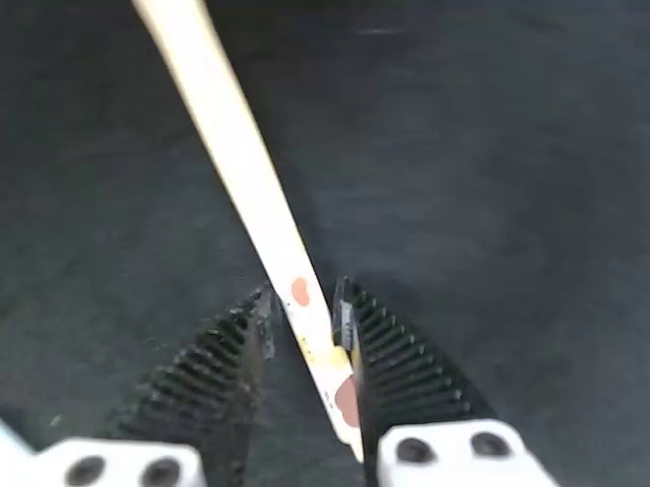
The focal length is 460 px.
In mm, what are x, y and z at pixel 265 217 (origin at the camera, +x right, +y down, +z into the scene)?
(-17, -7, 119)

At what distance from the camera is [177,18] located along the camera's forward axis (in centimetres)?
10.3

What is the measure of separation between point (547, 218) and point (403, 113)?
0.176ft

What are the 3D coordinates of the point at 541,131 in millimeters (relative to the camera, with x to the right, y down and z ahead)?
(56, -30, 123)

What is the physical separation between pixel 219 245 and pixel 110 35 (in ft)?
0.184

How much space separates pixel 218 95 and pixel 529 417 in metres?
0.145

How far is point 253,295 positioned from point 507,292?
0.253 ft

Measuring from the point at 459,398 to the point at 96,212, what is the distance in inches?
3.89

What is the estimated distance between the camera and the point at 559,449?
0.549 feet

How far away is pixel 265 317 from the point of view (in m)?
0.119

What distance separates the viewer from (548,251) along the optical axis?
0.137 metres

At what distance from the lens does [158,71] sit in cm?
10.9

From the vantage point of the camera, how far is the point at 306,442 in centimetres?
15.6

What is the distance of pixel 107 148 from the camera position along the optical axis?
11.4 centimetres

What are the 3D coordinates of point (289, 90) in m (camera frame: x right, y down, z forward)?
(-0.010, -0.038, 0.113)

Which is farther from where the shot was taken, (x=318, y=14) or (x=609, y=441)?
(x=609, y=441)

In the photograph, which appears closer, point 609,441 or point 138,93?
point 138,93

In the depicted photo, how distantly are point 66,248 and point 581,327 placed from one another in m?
0.155

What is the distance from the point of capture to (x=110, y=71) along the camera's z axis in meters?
0.108

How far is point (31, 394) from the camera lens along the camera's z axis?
0.136 m
